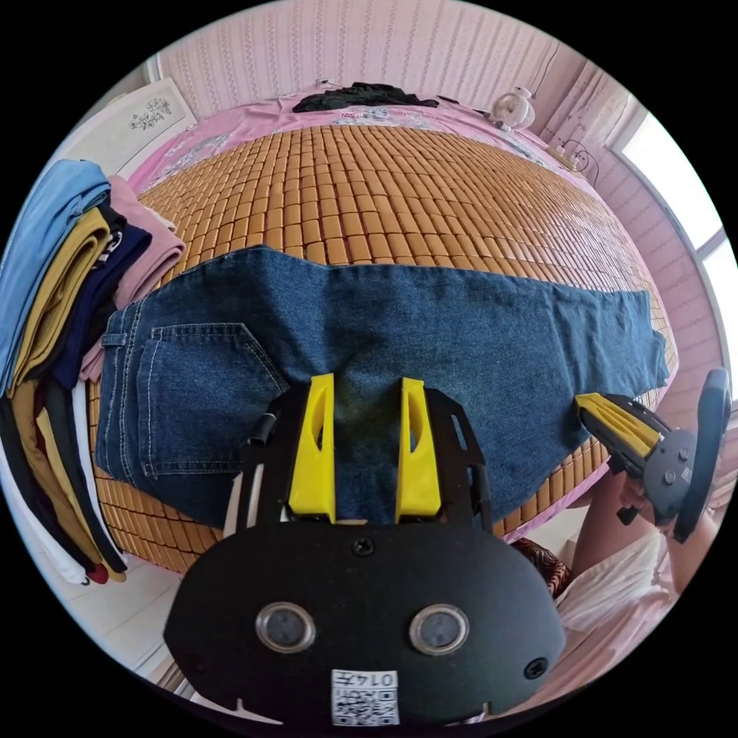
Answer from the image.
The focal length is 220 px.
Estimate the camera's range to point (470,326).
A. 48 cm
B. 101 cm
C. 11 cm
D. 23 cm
D.
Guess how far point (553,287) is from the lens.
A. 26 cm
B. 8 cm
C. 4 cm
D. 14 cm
A.
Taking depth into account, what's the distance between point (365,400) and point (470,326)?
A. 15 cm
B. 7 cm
A.
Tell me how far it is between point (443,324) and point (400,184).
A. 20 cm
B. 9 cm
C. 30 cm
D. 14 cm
C.
